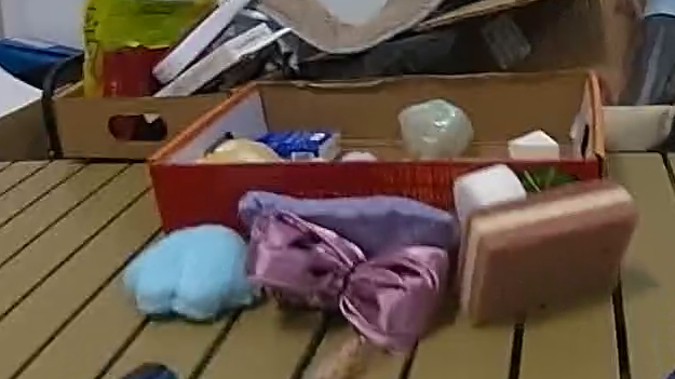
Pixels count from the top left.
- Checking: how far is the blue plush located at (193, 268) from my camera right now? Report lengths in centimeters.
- 48.0 cm
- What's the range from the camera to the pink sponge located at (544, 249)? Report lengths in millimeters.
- 430 mm
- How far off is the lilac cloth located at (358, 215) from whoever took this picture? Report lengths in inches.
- 18.5 in
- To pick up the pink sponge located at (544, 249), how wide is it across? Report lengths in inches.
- 4.0 in
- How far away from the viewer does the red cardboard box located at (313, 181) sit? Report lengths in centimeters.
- 53.7 cm
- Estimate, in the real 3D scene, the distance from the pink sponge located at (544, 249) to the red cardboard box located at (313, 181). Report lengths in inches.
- 7.1 in
